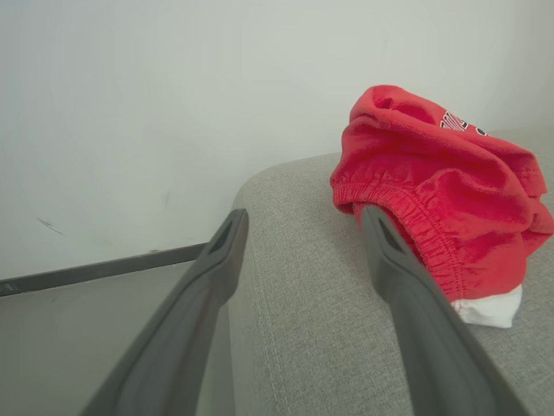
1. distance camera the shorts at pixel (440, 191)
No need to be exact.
0.16 metres.
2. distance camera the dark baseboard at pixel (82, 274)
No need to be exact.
0.73 metres.
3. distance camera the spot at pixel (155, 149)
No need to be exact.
0.62 metres.
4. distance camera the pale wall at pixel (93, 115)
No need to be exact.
0.57 metres.
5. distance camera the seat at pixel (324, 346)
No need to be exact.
0.18 metres.
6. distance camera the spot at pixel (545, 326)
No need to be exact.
0.15 metres.
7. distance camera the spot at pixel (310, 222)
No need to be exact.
0.28 metres.
